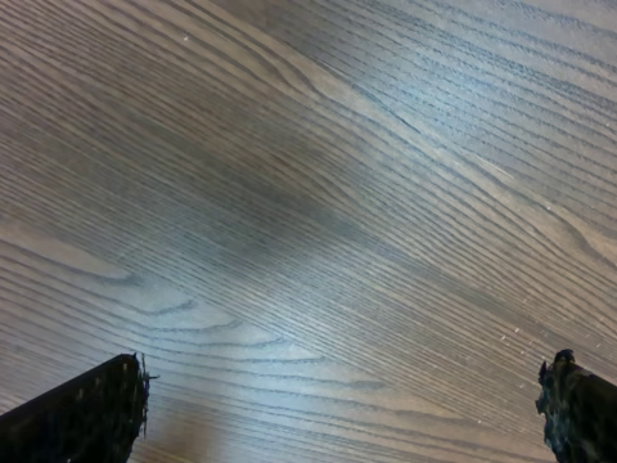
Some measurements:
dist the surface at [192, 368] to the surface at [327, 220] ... 0.138 metres
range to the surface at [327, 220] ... 0.254 metres
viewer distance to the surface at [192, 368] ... 0.289 metres
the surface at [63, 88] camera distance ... 0.235 metres
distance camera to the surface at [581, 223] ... 0.250 metres
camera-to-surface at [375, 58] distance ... 0.225 metres
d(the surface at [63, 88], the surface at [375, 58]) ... 0.168 metres
